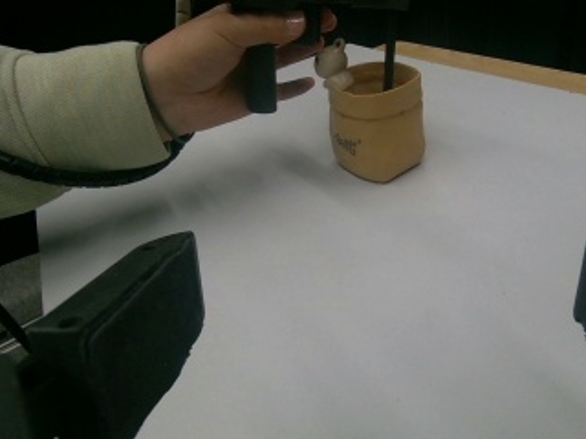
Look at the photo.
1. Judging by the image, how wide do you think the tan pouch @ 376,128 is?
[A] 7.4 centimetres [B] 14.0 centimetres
A
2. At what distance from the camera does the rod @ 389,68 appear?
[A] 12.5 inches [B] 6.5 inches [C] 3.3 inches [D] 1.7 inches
A
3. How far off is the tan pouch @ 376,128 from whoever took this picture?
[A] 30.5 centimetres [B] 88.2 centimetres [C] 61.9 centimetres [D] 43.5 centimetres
A
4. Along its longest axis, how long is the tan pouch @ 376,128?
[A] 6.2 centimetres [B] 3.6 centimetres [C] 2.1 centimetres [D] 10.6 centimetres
D
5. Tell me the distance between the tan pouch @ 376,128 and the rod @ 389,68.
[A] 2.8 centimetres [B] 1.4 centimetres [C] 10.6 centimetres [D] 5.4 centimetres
D
